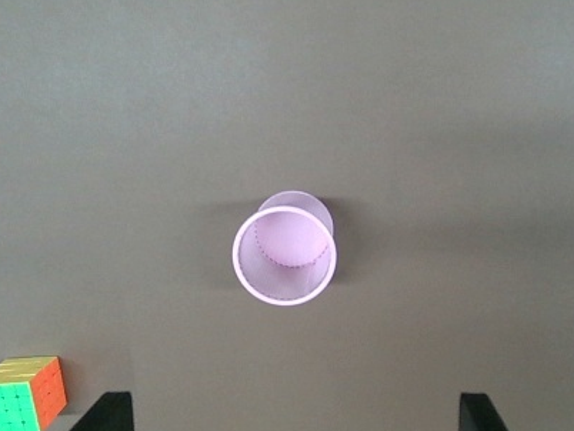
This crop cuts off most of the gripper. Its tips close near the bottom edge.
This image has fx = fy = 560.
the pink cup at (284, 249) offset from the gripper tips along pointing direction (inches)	16.2
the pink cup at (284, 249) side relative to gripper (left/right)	left
